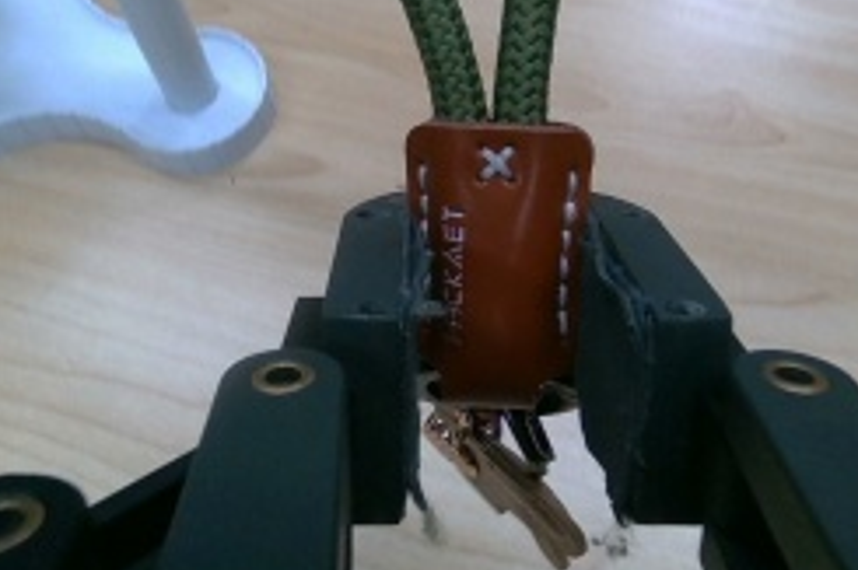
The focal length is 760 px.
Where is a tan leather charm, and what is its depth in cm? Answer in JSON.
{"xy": [499, 173], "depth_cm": 8.7}
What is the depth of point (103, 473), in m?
0.23
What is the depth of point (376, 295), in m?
0.08
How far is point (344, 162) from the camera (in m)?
0.28
